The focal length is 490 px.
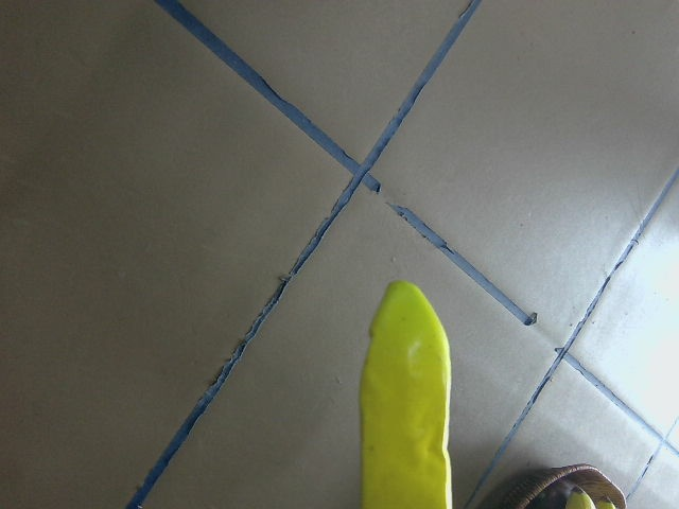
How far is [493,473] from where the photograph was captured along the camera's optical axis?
62.6cm

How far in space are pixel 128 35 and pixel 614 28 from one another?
48.6 cm

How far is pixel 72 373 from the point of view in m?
0.35

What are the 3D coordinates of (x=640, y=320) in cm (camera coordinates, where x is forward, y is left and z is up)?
(70.4, -42.9, -9.1)

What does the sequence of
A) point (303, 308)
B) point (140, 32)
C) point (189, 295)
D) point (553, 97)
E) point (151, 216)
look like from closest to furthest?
point (140, 32)
point (151, 216)
point (189, 295)
point (303, 308)
point (553, 97)

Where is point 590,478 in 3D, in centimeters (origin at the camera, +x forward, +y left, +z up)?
(66.9, -34.1, -30.1)

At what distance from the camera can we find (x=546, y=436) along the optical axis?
66.4cm

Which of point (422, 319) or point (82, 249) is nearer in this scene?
point (422, 319)

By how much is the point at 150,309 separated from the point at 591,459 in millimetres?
693

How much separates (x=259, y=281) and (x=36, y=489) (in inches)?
8.67

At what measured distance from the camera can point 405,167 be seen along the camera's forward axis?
1.442ft

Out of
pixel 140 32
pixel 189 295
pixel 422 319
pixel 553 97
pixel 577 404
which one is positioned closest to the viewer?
pixel 422 319

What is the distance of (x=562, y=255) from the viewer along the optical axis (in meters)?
0.58

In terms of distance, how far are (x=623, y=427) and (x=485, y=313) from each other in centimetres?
41.1

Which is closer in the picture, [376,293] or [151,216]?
[151,216]

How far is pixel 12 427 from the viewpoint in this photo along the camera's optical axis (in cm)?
33.9

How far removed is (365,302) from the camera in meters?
0.46

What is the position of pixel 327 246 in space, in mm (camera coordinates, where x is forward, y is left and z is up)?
(422, 11, 9)

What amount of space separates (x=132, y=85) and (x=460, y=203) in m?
0.31

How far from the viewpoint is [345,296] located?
0.45 m

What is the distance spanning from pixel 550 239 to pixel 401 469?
1.587 feet

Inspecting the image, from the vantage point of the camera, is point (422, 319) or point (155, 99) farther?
point (155, 99)

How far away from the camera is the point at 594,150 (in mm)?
558
